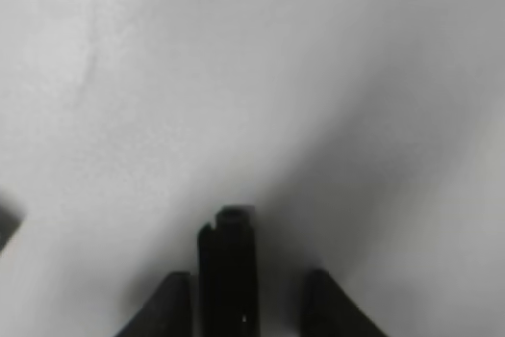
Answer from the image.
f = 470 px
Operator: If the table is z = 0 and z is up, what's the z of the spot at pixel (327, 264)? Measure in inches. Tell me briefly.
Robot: Measured up from the table, the spot at pixel (327, 264) is at 0.0 inches.
